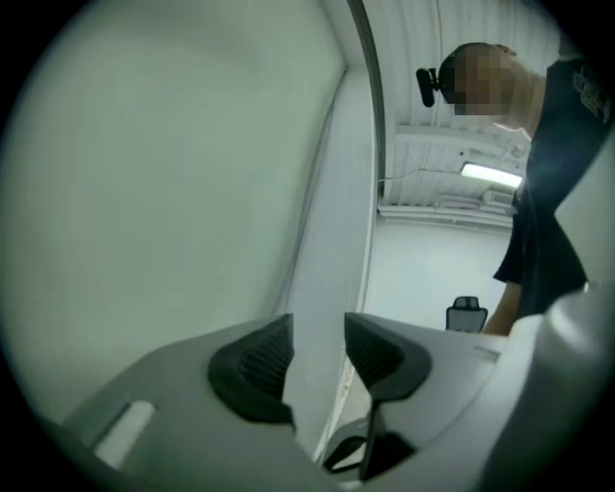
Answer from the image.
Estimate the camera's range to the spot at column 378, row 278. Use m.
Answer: 2.196 meters
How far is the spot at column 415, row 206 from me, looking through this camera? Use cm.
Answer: 236.5 centimeters
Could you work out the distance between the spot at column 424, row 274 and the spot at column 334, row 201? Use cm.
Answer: 257.8 centimeters
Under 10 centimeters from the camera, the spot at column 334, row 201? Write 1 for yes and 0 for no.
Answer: 0
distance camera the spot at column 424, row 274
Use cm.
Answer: 202.8 centimeters
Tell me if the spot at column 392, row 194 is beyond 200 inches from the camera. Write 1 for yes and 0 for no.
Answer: 0
